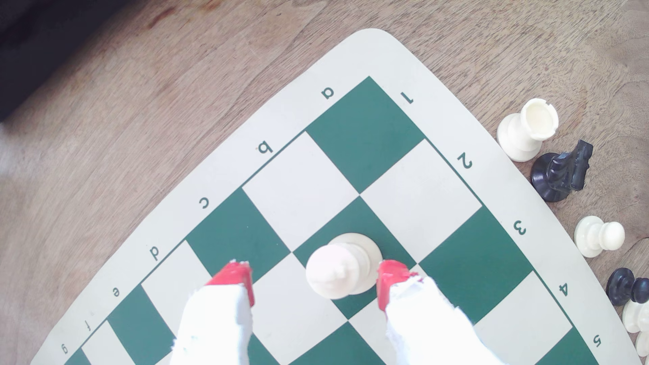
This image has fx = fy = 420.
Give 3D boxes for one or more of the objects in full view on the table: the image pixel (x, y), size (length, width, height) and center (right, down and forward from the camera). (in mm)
1. black chess pawn: [554, 176], [20, 15, 38], [93, -5, 144] mm
2. white chess pawn: [592, 236], [18, 15, 30], [115, 22, 140] mm
3. white chess pawn: [521, 136], [19, 19, 33], [81, -20, 151] mm

